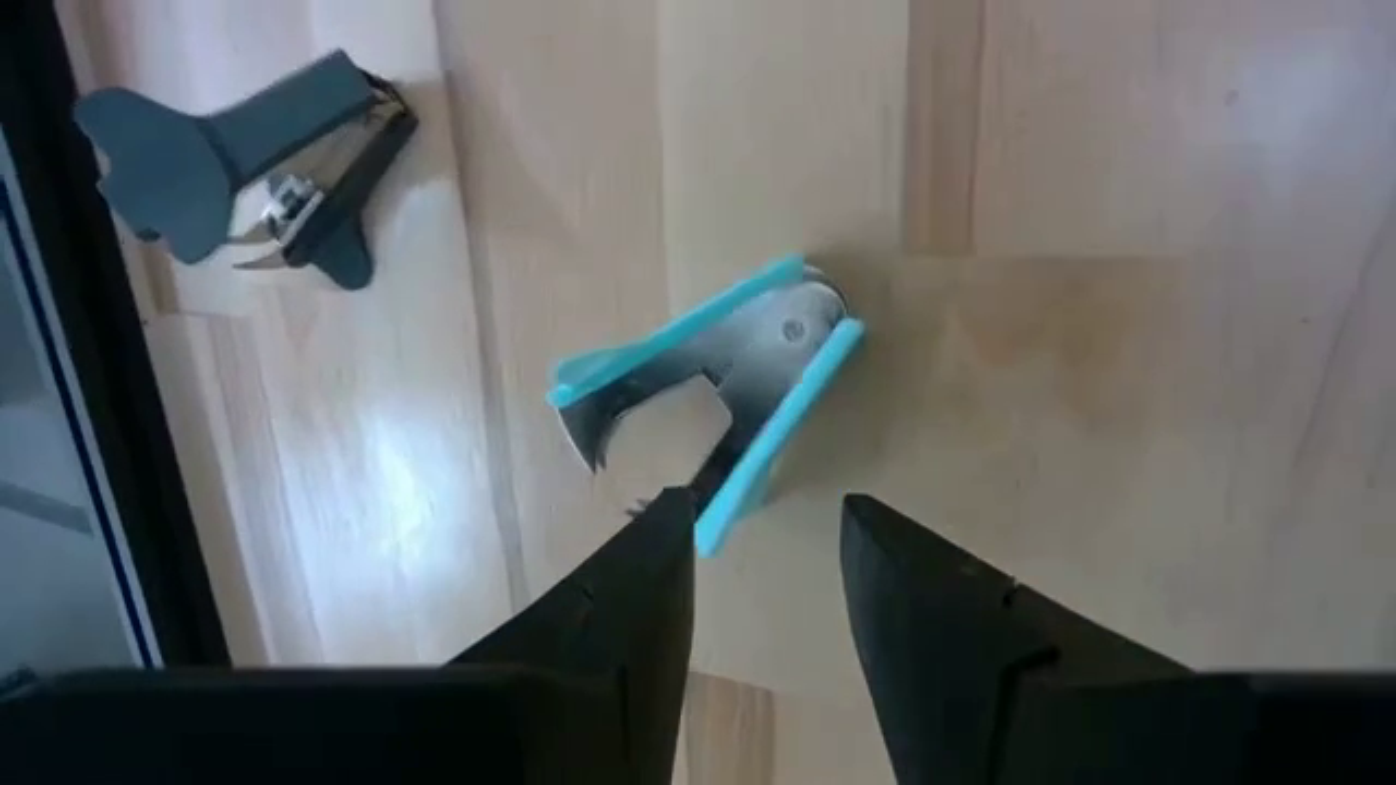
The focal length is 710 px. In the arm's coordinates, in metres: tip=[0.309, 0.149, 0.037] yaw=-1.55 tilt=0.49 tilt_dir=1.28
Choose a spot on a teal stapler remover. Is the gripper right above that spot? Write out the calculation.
Teal stapler remover: at (768, 343)
Going straight down, the gripper lands at: (827, 471)
Gap right in the picture ≈ -0.007 m
Gap up in the picture ≈ 0.026 m
Picture right, in the arm's axes = (cos(yaw), sin(yaw)) = (cos(-1.55), sin(-1.55)) = (0.021, -1.000)
Picture up, in the arm's axes = (-sin(yaw), cos(yaw)) = (1.000, 0.021)
Move = gap right × picture right + gap up × picture up = -0.007 × (0.021, -1.000) + 0.026 × (1.000, 0.021) = (0.026, 0.008) m
Target = tip + move = (0.309, 0.149) + (0.026, 0.008) = (0.335, 0.157) m
Distance to move = √(0.026² + 0.008²) = 0.027 m
Lined up (within 0.02 m)? 0.027 ≥ 0.02, so no
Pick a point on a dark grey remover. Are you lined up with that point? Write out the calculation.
Dark grey remover: at (293, 118)
Going straight down, the gripper lands at: (827, 471)
Gap right in the picture ≈ -0.097 m
Gap up in the picture ≈ 0.067 m
Picture right, in the arm's axes = (cos(yaw), sin(yaw)) = (cos(-1.55), sin(-1.55)) = (0.021, -1.000)
Picture up, in the arm's axes = (-sin(yaw), cos(yaw)) = (1.000, 0.021)
Move = gap right × picture right + gap up × picture up = -0.097 × (0.021, -1.000) + 0.067 × (1.000, 0.021) = (0.065, 0.098) m
Target = tip + move = (0.309, 0.149) + (0.065, 0.098) = (0.374, 0.247) m
Distance to move = √(0.065² + 0.098²) = 0.118 m
Lined up (within 0.02 m)? 0.118 ≥ 0.02, so no
